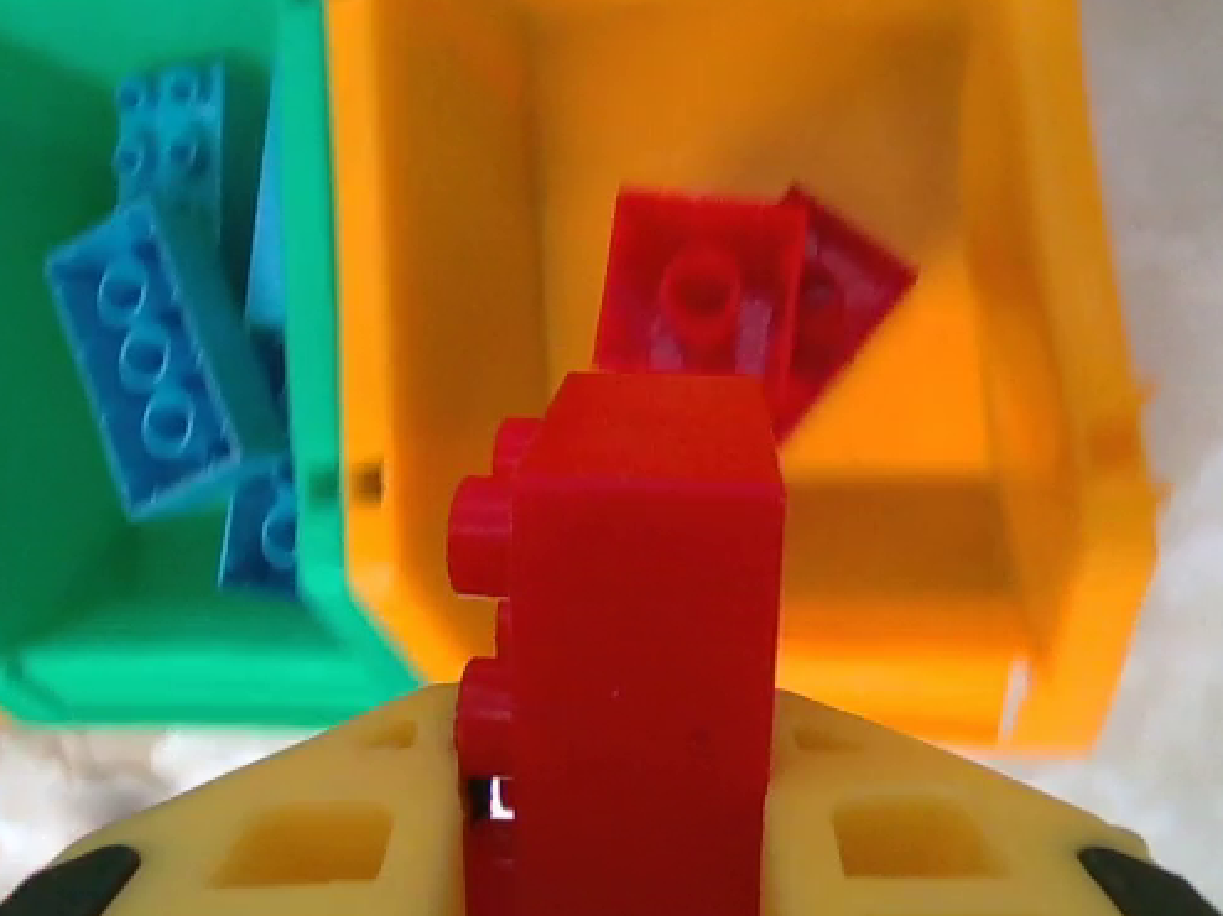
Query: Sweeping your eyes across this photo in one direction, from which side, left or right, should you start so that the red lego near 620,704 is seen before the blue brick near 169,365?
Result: right
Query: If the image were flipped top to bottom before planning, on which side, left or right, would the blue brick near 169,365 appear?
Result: left
